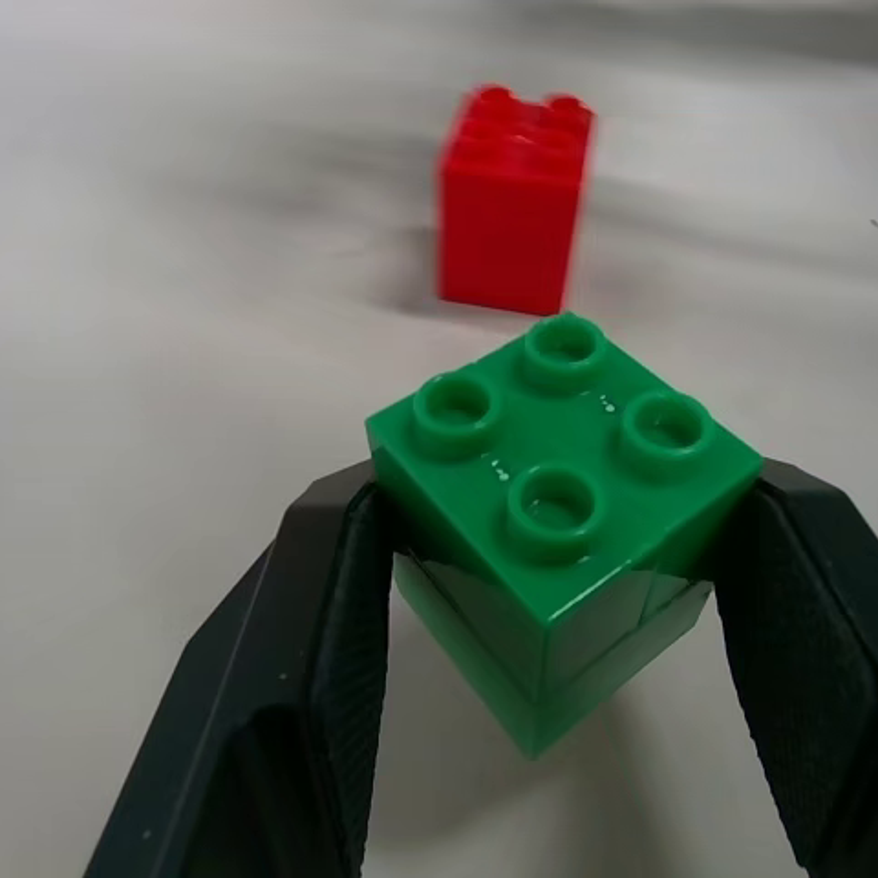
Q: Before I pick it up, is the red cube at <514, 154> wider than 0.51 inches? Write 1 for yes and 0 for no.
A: 1
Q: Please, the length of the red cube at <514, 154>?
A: 1.8 inches
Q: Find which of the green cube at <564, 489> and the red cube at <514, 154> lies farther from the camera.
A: the red cube
